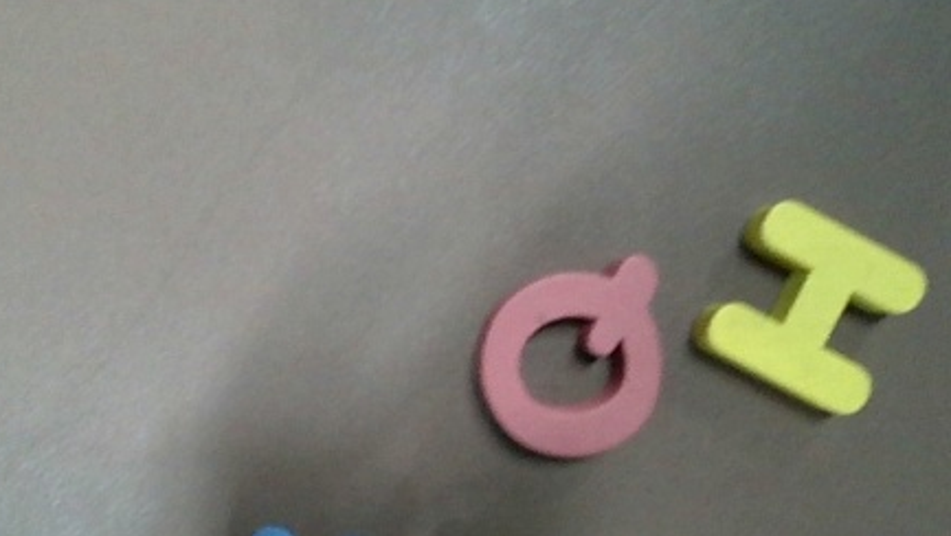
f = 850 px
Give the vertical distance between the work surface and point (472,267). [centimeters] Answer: 0.0 cm
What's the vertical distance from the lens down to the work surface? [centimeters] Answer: 15.6 cm
